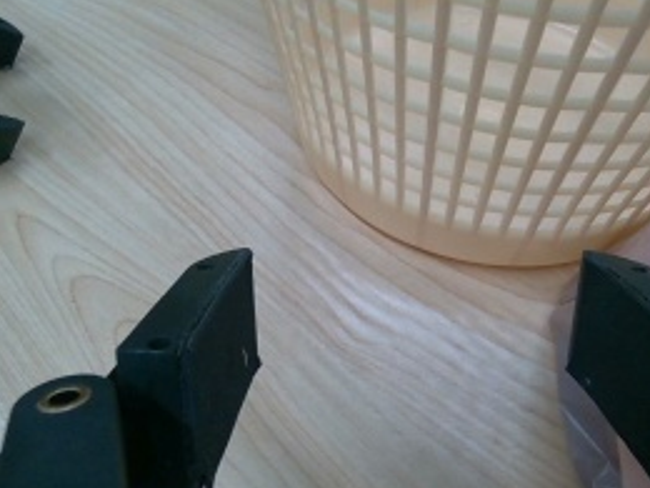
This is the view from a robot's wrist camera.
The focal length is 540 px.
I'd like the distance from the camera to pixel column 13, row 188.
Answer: 0.252 m.
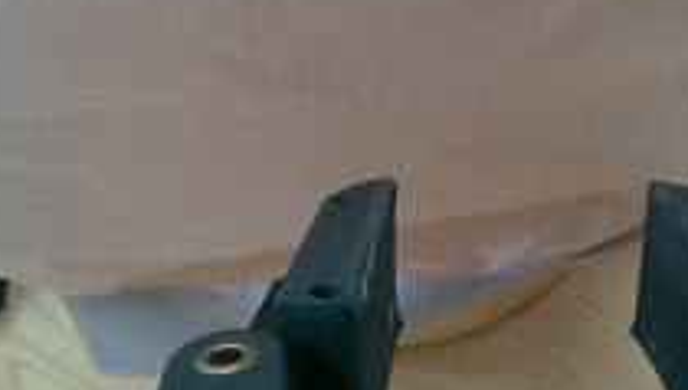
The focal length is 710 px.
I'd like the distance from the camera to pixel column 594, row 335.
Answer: 0.277 m.
